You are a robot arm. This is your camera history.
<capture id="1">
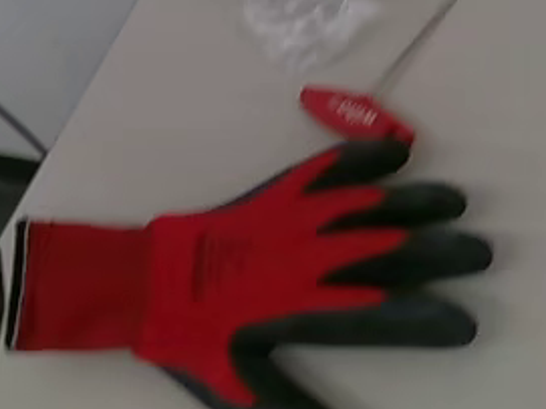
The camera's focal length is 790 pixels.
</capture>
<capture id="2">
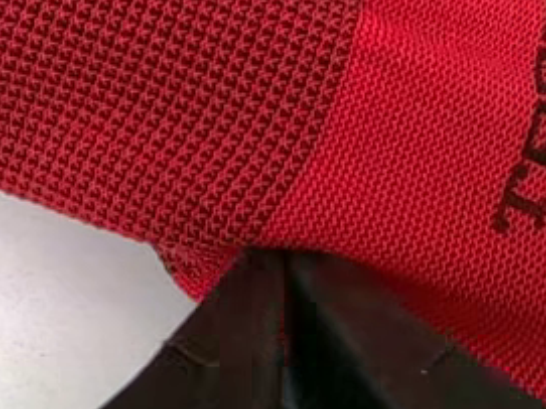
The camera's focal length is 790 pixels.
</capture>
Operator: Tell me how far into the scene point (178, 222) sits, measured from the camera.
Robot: The depth is 106 millimetres.
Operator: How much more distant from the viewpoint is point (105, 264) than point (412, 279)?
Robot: I'd say 28 millimetres.
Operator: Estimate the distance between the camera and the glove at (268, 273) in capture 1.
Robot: It's about 404 millimetres away.
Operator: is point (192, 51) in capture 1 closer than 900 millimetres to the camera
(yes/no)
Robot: yes
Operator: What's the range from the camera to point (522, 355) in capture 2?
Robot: About 123 millimetres.
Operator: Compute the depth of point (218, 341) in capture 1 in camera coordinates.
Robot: Point (218, 341) in capture 1 sits about 396 millimetres away.
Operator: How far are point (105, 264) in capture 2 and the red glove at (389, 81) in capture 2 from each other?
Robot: I'd say 61 millimetres.
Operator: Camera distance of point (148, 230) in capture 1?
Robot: It's roughly 449 millimetres from the lens.
